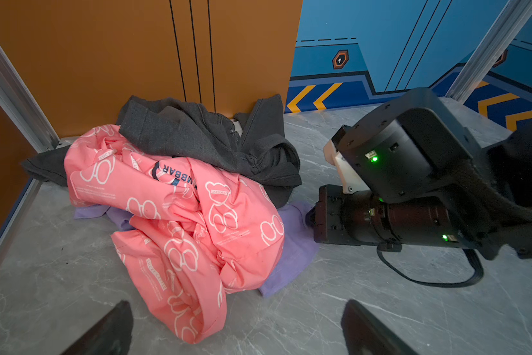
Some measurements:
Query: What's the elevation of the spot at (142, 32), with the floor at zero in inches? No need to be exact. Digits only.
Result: 7
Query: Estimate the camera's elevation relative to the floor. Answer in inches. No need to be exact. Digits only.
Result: 12
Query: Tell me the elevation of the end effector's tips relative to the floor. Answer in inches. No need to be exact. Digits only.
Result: 8
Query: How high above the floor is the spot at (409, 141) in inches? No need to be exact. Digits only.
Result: 8
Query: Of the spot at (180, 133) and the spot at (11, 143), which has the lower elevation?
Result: spot at (11, 143)
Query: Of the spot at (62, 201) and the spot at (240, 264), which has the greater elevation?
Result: spot at (240, 264)
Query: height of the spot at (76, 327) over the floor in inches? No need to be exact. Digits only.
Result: 0
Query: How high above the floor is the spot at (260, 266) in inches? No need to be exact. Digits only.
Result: 2
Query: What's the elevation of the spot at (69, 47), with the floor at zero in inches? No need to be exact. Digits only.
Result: 6
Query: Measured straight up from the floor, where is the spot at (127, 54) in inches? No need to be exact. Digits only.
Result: 6
